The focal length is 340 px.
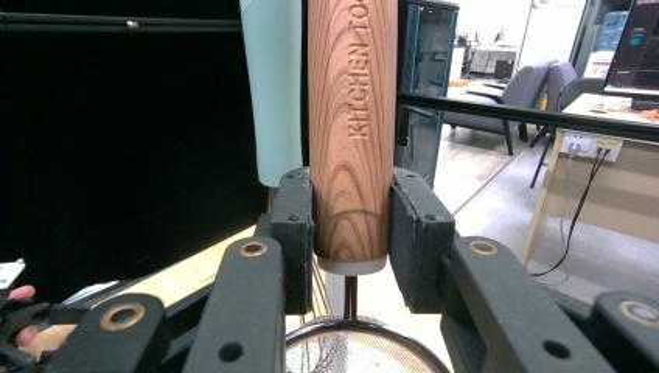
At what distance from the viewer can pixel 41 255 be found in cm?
100.1

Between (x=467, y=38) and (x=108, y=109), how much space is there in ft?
14.92

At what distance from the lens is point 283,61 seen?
13.5cm

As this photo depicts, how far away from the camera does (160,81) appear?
3.545 ft

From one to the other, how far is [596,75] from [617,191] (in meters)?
2.66

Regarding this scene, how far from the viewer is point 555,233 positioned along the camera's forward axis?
186.1 centimetres

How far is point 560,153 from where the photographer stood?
129.1 centimetres

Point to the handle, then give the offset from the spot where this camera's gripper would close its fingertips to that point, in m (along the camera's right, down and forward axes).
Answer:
(352, 117), offset (-0.003, -0.025, -0.023)

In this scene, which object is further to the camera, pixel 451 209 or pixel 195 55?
pixel 451 209

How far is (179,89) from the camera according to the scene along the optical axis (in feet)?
3.71

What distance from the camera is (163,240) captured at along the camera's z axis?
125.5cm

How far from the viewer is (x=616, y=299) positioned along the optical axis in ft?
0.19

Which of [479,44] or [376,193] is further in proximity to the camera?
[479,44]

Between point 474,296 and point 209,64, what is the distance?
1.28m

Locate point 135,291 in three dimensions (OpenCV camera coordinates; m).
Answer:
(-0.289, 0.158, 0.503)

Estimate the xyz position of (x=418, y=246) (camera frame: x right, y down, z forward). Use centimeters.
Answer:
(2.1, 1.4, 7.7)

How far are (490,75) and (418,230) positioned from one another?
4.99m

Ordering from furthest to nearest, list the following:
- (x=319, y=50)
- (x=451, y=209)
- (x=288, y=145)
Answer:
1. (x=451, y=209)
2. (x=288, y=145)
3. (x=319, y=50)
